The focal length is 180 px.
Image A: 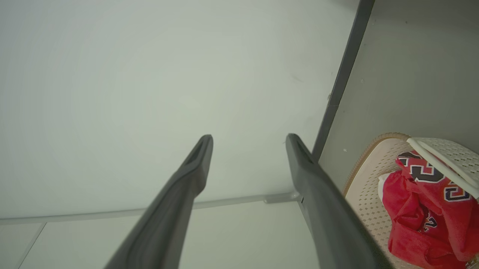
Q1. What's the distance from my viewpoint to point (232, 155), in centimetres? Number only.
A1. 76.5

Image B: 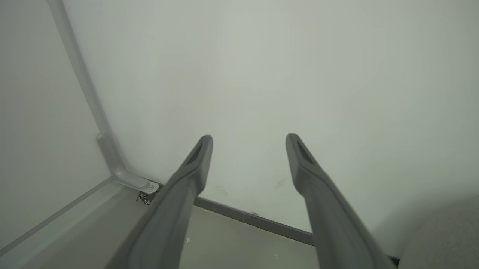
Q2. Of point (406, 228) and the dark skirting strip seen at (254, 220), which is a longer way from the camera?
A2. dark skirting strip seen at (254, 220)

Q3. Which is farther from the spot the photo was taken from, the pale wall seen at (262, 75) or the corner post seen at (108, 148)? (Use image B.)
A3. corner post

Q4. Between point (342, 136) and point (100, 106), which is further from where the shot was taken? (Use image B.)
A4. point (100, 106)

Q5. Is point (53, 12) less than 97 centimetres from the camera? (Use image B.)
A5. yep

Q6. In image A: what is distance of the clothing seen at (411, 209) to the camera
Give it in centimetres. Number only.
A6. 31.9

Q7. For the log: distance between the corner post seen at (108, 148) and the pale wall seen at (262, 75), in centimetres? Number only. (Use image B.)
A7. 58.9

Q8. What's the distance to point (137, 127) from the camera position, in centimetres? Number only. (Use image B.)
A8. 56.3

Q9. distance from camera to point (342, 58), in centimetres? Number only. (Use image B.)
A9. 26.9

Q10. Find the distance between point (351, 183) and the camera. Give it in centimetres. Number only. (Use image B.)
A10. 35.9

